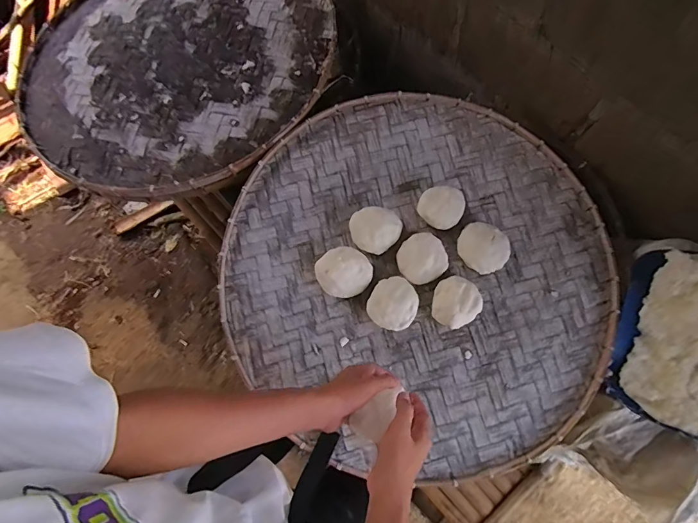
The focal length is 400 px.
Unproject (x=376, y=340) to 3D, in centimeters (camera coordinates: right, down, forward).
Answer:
(4.9, 14.1, 72.0)

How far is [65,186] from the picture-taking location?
1429 mm

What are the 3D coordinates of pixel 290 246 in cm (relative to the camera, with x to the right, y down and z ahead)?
(-11.1, -2.8, 76.0)

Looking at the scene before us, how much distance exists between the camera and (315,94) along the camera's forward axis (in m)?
0.81

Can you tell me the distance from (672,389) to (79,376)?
82.6 centimetres

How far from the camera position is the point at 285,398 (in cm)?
50.4

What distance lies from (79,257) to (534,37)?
146.9 cm

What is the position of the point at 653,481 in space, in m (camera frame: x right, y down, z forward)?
(0.551, 0.399, 0.730)

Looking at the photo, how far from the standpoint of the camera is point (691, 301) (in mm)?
677

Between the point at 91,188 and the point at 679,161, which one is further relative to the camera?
the point at 91,188

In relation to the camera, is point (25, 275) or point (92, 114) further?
point (25, 275)

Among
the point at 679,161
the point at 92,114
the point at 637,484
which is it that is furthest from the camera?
the point at 92,114

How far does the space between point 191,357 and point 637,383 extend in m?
1.20

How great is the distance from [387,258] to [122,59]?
0.72 metres

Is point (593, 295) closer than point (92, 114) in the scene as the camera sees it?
Yes

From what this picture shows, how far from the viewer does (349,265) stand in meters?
0.70

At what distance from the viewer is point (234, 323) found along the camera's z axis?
718 millimetres

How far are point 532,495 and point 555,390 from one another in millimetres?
744

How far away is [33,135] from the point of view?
82.2cm

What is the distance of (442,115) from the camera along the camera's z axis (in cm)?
83.3

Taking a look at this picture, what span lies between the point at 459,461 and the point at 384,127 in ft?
2.08

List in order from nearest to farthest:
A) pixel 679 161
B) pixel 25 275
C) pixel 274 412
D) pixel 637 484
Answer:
pixel 274 412 < pixel 679 161 < pixel 637 484 < pixel 25 275

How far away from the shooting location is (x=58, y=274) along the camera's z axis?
136.2 cm
